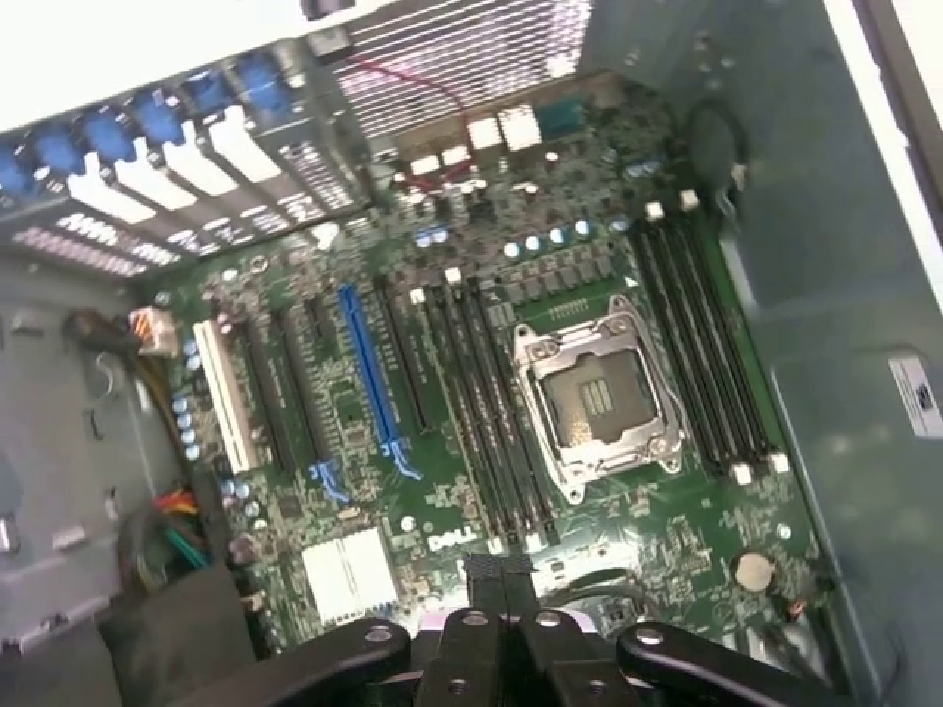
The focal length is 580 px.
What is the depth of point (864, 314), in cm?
22.1
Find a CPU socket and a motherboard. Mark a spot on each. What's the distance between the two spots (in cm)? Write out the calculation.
CPU socket: at (604, 405), depth ≈ 32.0 cm
Motherboard: at (503, 361), depth ≈ 32.4 cm
Offset across the image ≈ 6.1 cm
Depth offset = 32.4 - 32.0 = 0.4 cm
Total distance = sqrt(offset across the image^2 + depth offset^2) = sqrt(6.1^2 + 0.4^2) = 6.1 cm
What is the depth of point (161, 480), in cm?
30.8
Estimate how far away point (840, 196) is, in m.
0.209
